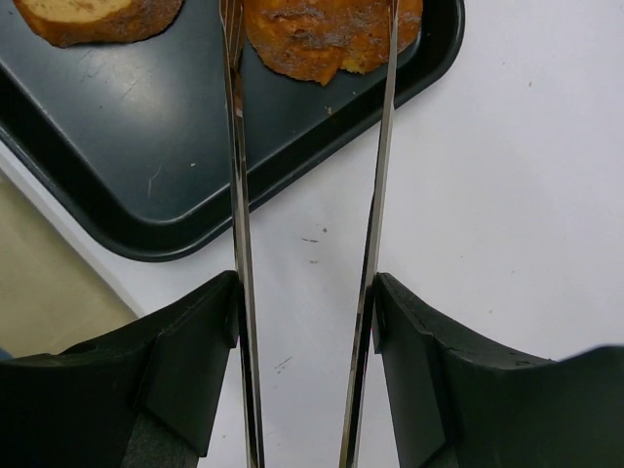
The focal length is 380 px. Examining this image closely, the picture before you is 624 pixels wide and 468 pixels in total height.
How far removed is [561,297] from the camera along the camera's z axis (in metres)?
0.322

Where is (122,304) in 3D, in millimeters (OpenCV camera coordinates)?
(-111, 41, 212)

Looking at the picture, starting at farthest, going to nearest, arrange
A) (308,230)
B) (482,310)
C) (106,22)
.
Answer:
(482,310)
(308,230)
(106,22)

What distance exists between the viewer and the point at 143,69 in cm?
19.6

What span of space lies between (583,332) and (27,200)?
1.393 ft

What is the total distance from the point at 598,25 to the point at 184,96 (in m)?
0.295

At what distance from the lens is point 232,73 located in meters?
0.208

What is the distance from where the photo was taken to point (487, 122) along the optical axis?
0.870 ft

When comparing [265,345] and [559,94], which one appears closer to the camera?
[265,345]

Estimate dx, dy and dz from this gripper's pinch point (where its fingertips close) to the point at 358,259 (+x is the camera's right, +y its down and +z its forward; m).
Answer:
(0.031, 0.000, 0.107)

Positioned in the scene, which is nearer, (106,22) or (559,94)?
(106,22)

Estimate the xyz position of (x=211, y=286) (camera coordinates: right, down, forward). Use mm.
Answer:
(-36, 18, 125)

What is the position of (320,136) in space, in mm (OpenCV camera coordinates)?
(0, -55, 223)

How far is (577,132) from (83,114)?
0.334 meters

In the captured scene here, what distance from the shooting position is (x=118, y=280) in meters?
0.213

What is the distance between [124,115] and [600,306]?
1.318 ft

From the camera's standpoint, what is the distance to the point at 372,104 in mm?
222

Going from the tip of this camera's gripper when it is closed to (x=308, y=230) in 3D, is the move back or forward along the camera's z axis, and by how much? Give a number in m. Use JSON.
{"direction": "forward", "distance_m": 0.092}

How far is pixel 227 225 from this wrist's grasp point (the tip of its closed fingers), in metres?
0.073

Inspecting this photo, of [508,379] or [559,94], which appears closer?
[508,379]

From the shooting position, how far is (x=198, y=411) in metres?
0.104

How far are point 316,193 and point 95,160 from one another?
0.123 m

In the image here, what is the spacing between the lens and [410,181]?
0.841 feet

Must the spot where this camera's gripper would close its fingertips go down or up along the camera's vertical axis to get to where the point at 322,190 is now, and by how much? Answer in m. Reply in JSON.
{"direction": "up", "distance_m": 0.044}

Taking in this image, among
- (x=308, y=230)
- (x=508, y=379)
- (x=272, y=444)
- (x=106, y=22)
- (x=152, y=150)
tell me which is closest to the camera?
(x=508, y=379)

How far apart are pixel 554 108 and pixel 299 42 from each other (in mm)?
201

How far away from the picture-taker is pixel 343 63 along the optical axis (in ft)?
0.703
